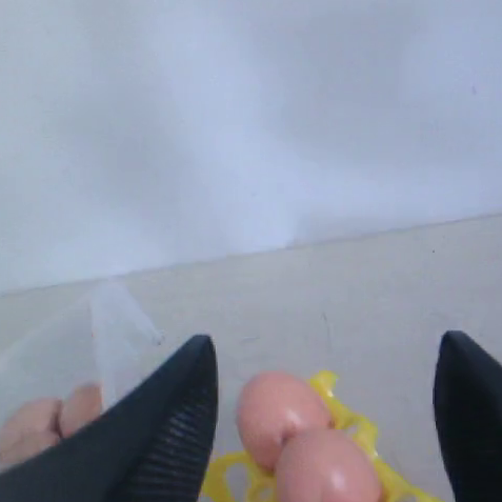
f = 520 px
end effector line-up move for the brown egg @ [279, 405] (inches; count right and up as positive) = [-0.8, -3.6]
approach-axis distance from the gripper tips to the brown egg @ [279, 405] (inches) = 3.9
